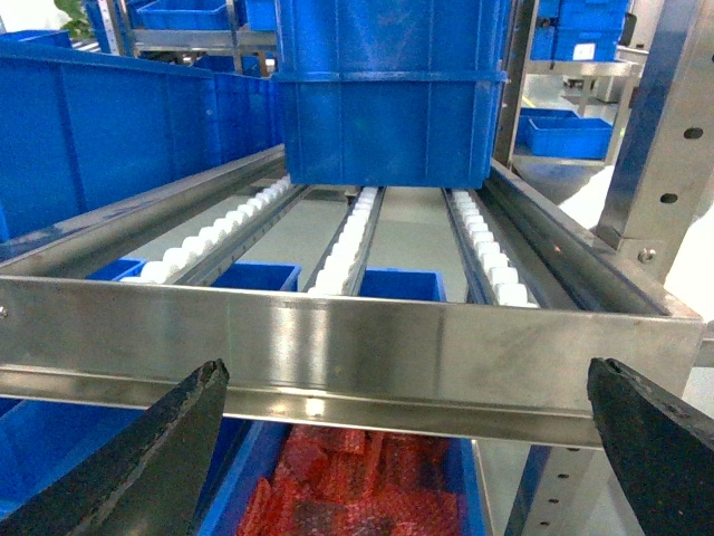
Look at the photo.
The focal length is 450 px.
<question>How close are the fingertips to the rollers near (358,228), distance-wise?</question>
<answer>Around 42.0 cm</answer>
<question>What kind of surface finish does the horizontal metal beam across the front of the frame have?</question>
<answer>smooth and shiny</answer>
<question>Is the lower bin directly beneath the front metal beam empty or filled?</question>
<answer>filled</answer>
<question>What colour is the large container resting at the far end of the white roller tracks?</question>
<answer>blue</answer>
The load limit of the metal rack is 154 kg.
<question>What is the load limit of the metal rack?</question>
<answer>154 kg</answer>
